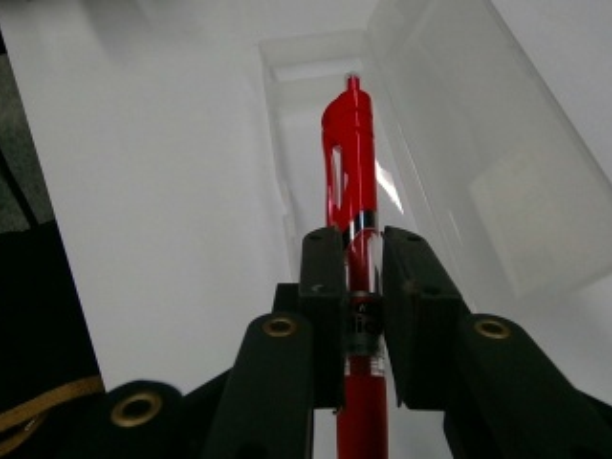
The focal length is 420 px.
- what depth is the spot at (201, 104) at
[mm]
- 273 millimetres
- Distance of the red pen near (350, 182) from the lens in mm?
- 100 millimetres
- how far away is the spot at (148, 213) from the camera in this shot
[mm]
- 232 millimetres
- Tell me if the spot at (459, 44) is beyond 430 millimetres from the camera.
- No
- Can you tell if the spot at (293, 345) is closer to the camera than the spot at (23, 157)?
- Yes
- Depth estimate for the spot at (454, 96), please. [mm]
- 196 millimetres
